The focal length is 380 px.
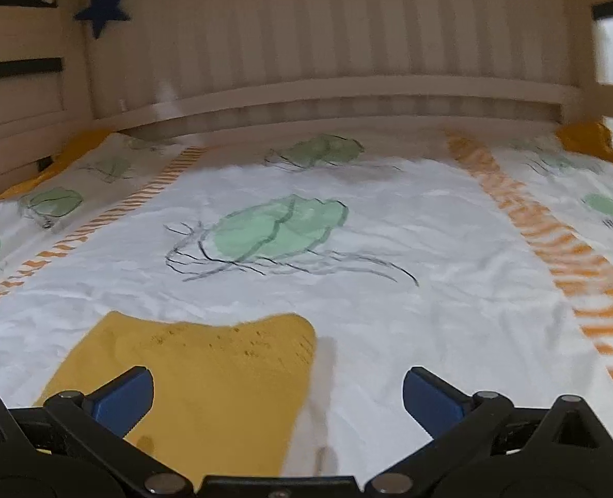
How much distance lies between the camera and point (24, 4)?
871 mm

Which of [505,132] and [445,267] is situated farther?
[505,132]

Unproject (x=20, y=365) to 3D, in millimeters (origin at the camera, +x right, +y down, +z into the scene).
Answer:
(-282, 110, 292)

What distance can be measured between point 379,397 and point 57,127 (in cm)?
141.6

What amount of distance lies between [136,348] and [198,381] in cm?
7.3

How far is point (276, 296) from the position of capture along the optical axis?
388 millimetres

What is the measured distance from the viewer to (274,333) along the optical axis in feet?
0.86

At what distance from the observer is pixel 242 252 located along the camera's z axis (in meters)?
0.51

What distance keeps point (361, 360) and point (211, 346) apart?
0.356ft

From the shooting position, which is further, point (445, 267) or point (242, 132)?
point (242, 132)

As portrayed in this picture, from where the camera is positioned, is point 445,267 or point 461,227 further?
point 461,227

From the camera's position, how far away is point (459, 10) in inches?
40.07

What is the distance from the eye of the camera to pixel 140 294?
1.388 ft

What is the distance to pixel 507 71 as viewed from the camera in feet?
3.49

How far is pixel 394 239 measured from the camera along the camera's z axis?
48.2cm

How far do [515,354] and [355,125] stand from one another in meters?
1.05

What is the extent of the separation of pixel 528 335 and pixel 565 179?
0.57 metres

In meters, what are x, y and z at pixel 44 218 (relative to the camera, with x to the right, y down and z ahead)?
(-0.603, -0.084, 0.747)

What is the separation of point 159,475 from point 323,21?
132.0 cm

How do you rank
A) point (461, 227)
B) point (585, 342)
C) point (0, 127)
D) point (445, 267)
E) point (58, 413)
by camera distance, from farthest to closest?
point (0, 127) → point (461, 227) → point (445, 267) → point (585, 342) → point (58, 413)

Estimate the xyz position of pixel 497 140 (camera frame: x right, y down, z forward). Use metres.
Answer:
(0.533, -0.310, 0.956)

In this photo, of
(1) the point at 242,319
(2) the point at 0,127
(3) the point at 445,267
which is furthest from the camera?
(2) the point at 0,127

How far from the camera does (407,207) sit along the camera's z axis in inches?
23.35
